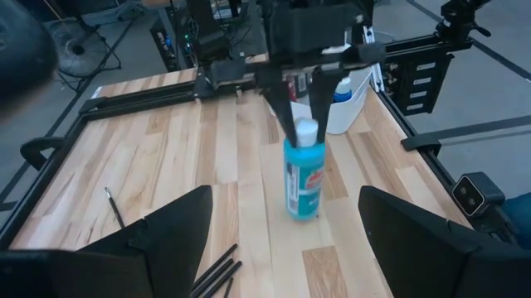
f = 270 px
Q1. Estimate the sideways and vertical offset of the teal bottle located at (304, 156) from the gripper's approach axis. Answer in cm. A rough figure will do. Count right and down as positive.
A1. 3, 5

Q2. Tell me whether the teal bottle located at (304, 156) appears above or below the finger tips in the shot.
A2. above

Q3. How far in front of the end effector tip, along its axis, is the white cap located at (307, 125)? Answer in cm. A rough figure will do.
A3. 19

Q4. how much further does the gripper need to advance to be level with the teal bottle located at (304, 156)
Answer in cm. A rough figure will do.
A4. 18

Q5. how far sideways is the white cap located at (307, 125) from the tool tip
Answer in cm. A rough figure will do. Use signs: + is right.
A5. 3

